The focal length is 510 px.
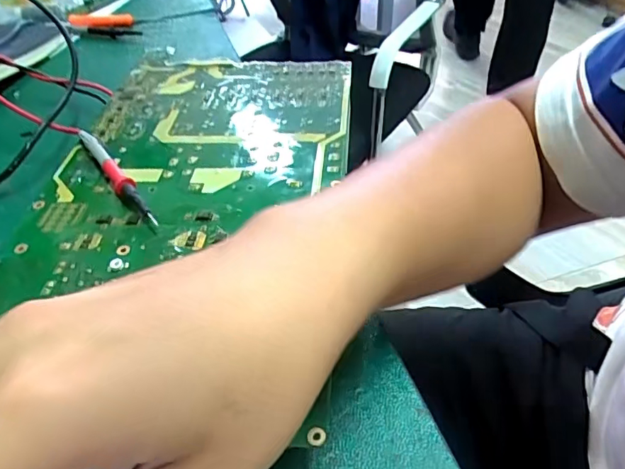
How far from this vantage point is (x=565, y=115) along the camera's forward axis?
0.264 metres

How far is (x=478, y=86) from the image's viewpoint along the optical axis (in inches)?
92.39

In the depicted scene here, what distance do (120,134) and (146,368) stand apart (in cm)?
30.0

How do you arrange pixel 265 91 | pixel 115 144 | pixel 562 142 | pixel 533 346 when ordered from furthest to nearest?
pixel 533 346, pixel 265 91, pixel 115 144, pixel 562 142

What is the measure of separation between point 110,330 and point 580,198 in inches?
9.75

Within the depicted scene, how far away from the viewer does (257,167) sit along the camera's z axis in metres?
0.341

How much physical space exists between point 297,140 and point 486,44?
2252mm

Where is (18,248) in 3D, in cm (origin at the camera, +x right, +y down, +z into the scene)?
(-17.1, 0.8, 29.8)

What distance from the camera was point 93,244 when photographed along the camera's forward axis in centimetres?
29.7

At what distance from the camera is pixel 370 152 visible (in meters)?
1.075

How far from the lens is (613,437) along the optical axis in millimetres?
344

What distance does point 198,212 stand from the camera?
306 mm

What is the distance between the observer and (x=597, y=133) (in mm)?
248

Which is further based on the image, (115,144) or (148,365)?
(115,144)

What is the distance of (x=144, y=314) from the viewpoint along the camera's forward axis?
13.4 centimetres

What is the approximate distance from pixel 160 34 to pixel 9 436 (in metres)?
0.590

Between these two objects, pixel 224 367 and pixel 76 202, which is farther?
pixel 76 202

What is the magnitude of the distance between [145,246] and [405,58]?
1.124 metres

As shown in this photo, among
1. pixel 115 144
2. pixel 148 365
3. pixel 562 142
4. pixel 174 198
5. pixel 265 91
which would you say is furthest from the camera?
pixel 265 91

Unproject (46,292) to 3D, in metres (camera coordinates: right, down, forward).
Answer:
(-0.141, 0.031, 0.272)

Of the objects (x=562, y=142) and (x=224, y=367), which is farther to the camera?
(x=562, y=142)

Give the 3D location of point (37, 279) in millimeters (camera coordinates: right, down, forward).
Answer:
(-149, 24, 279)

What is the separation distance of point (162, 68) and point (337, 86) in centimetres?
16.7
